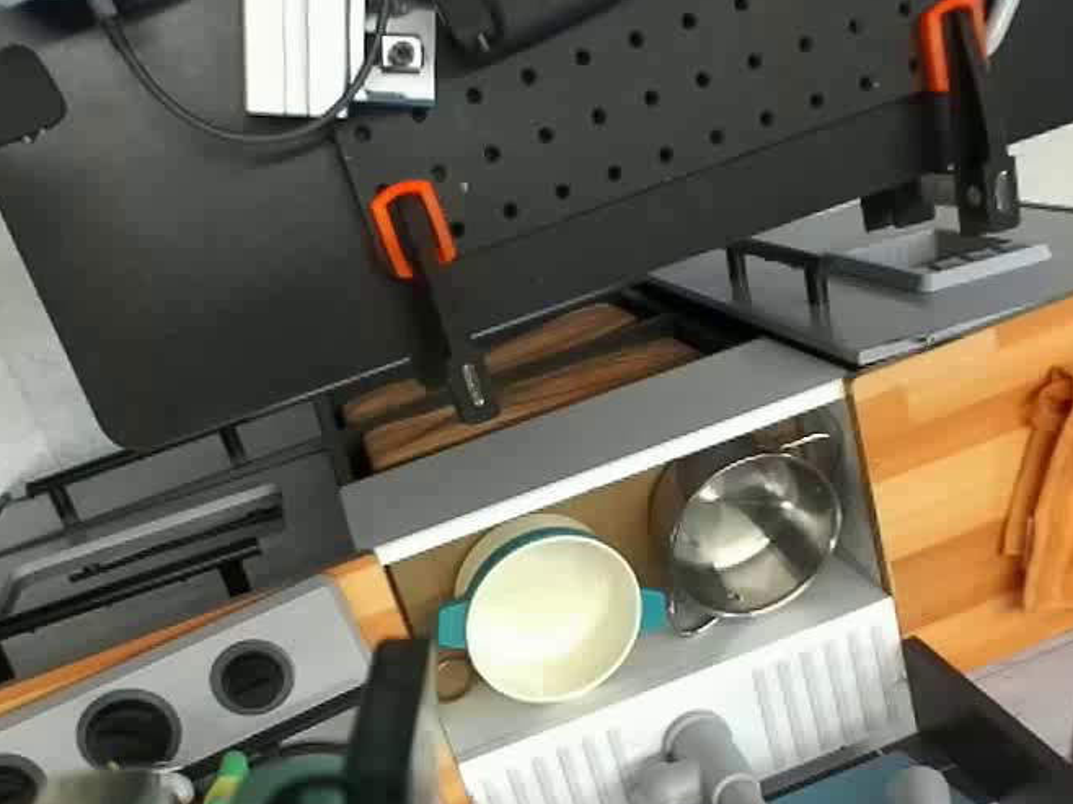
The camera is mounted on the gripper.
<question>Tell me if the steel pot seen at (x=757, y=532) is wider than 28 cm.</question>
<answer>no</answer>
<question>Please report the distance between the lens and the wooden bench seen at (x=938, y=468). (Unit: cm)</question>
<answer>Looks like 81.2 cm.</answer>
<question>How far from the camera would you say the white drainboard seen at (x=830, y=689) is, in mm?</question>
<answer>Around 843 mm.</answer>
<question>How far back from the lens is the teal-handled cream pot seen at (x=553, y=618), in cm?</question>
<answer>Its depth is about 84.9 cm.</answer>
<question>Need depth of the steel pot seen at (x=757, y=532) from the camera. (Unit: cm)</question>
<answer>Around 87.1 cm.</answer>
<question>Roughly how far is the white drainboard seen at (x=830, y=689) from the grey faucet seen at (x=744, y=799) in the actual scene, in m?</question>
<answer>Looks like 0.116 m.</answer>
